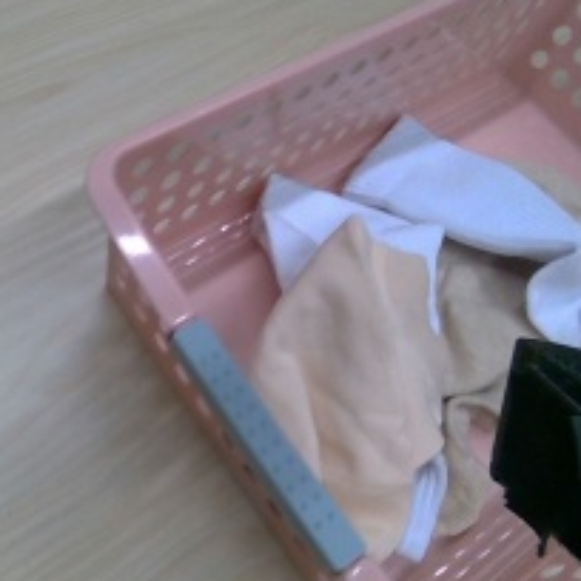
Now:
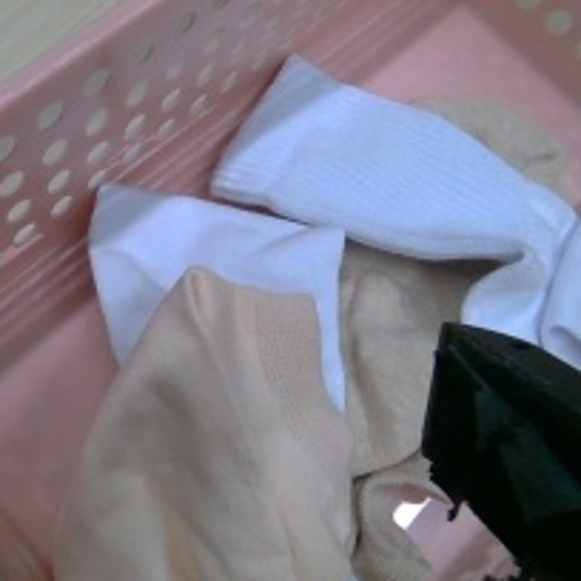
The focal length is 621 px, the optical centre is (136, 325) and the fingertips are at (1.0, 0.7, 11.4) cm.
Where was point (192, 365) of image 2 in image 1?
[351, 277]
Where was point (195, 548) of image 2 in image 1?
[334, 407]
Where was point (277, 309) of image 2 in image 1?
[401, 260]
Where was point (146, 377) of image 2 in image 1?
[317, 283]
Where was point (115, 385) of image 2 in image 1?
[285, 295]
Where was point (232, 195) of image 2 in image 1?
[359, 197]
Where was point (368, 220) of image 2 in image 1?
[460, 223]
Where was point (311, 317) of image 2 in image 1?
[424, 272]
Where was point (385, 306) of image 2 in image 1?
[468, 286]
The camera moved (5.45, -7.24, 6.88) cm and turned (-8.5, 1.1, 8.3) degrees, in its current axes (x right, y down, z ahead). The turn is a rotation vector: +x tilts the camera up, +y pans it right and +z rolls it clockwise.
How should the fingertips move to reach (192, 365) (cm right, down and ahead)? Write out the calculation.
In image 1: (351, 277)
Lens distortion: small
Corrected for the turn = (351, 277) rotated by (8.5, -1.1, -8.3) degrees = (327, 153)
Disparity in y = 153 - 365 = -212 px
Pixels from centre = 153 - 325 = -172 px
Depth = (focal length · move down - pixels from centre · move ahead) / disparity = (621 · (-7.24) - (-172) · 6.88) / (-212) = (-4496.04 - (-1183.36)) / (-212) = -3312.68 / (-212) = 15.6 cm
Right of the camera = (x - centre x) · depth / focal length = (192 - 136) · 15.6 / 621 = 1.4 cm
Down from the camera = (y - centre y) · depth / focal length = (365 - 325) · 15.6 / 621 = 1.0 cm
Offset = (right, down, depth) - fingertips = (1.4, 1.0, 15.6) - (1.0, 0.7, 11.4) = (0.4, 0.3, 4.2) cm
Between the fingers? no
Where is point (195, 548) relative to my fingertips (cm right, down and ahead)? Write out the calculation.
In image 1: (334, 407)
Lens distortion: small
Corrected for the turn = (334, 407) rotated by (8.5, -1.1, -8.3) degrees = (323, 286)
Disparity in y = 286 - 548 = -262 px
Pixels from centre = 286 - 325 = -39 px
Depth = (focal length · move down - pixels from centre · move ahead) / disparity = (621 · (-7.24) - (-39) · 6.88) / (-262) = (-4496.04 - (-268.32)) / (-262) = -4227.72 / (-262) = 16.1 cm
Right of the camera = (x - centre x) · depth / focal length = (195 - 136) · 16.1 / 621 = 1.5 cm
Down from the camera = (y - centre y) · depth / focal length = (548 - 325) · 16.1 / 621 = 5.8 cm
Offset = (right, down, depth) - fingertips = (1.5, 5.8, 16.1) - (1.0, 0.7, 11.4) = (0.5, 5.1, 4.7) cm
Between the fingers? no
